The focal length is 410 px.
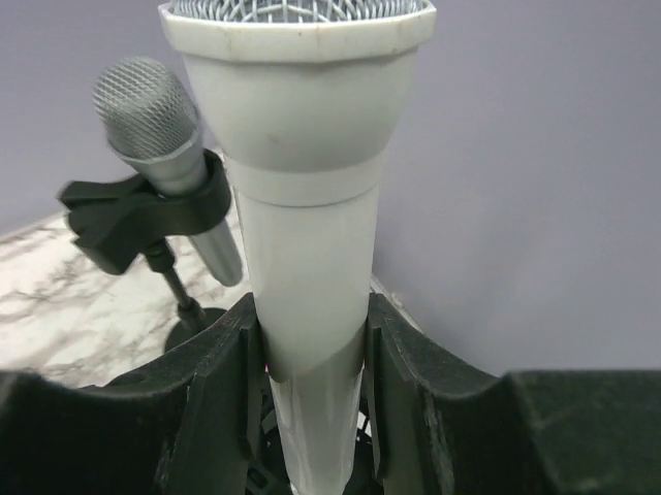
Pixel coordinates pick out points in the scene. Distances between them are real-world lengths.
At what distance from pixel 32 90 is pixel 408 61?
0.555 metres

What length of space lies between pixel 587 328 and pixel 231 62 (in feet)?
1.348

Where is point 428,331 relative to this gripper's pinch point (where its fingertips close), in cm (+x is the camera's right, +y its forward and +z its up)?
(14.8, 45.7, -10.3)

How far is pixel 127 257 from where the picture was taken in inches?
10.05

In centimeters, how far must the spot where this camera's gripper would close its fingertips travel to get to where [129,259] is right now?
16.5

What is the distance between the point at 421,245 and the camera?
0.522 metres

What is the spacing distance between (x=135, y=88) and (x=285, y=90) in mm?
156

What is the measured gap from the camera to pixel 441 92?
0.385 m

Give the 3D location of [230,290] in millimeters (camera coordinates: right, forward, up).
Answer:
(-144, 570, -57)

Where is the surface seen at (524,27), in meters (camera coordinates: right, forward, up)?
(0.141, 0.295, 0.164)

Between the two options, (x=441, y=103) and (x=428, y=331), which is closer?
(x=441, y=103)

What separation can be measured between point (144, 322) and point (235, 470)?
0.499 meters

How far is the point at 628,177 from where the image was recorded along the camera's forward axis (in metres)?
0.285

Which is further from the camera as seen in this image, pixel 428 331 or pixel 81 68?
pixel 428 331

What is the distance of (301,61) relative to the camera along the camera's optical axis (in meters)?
0.061

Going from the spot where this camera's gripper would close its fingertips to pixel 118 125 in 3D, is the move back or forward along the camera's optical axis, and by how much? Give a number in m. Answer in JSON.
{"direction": "forward", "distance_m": 0.041}

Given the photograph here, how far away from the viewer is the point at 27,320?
1.689ft

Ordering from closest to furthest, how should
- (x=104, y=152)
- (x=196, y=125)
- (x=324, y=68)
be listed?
(x=324, y=68) < (x=196, y=125) < (x=104, y=152)

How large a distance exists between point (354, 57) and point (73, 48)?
0.534m

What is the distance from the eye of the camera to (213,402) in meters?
0.075

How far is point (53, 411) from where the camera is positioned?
3.8cm

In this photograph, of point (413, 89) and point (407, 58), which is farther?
point (413, 89)

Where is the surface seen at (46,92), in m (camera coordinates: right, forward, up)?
(-0.339, 0.475, 0.187)

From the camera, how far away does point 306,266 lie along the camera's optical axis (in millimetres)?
94

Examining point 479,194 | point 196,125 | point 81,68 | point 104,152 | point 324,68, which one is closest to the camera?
point 324,68

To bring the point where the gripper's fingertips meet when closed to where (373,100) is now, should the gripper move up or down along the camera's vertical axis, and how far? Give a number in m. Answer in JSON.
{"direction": "up", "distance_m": 0.046}

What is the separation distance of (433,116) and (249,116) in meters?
0.374
